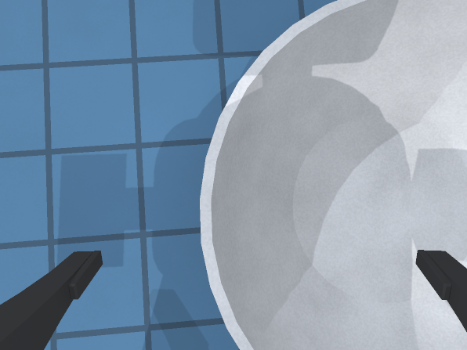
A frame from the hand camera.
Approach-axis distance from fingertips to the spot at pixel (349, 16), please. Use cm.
1.7
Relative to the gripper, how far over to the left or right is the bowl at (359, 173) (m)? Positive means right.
0.038
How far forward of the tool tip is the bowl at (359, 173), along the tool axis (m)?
0.031
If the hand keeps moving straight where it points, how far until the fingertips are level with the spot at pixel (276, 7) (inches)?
2.3
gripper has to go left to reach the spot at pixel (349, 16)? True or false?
false
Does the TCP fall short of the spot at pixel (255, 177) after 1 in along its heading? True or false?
false
